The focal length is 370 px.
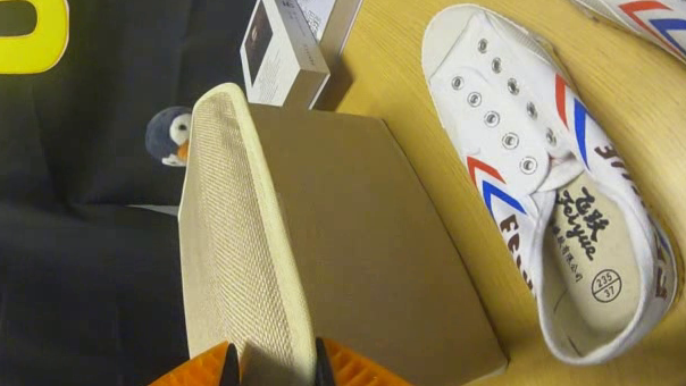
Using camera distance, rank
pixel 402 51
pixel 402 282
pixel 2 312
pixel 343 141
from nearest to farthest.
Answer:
pixel 402 282 → pixel 343 141 → pixel 402 51 → pixel 2 312

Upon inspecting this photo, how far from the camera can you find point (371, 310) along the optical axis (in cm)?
18.0

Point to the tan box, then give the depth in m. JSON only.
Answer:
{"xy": [362, 252], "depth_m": 0.200}

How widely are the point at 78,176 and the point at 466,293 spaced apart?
1.122 meters

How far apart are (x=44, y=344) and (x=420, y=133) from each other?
101.1 cm

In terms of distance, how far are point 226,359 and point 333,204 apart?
12.0 centimetres

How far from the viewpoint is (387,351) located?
17.0 cm

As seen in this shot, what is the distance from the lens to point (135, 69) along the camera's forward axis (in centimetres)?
72.9

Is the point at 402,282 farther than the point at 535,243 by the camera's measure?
Yes

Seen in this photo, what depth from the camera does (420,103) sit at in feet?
1.004

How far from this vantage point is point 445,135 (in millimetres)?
281

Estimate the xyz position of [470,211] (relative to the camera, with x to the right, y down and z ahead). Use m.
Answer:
(0.092, 0.015, 0.257)

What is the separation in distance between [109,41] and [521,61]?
2.742 ft

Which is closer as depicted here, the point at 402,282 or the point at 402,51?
the point at 402,282

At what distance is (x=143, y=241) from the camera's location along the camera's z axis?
3.246 ft

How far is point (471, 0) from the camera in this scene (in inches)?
9.41

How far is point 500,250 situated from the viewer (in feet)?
0.756

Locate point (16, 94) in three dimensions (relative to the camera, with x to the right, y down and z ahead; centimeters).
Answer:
(-80.4, -30.0, 64.1)
